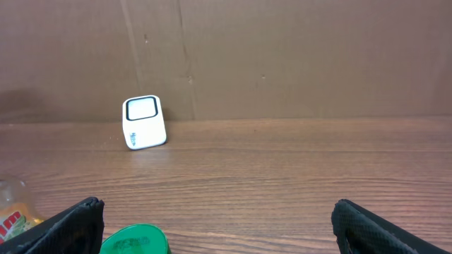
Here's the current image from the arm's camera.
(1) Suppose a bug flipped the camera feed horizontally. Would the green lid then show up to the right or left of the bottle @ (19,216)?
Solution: left
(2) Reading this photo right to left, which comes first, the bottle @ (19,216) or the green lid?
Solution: the green lid
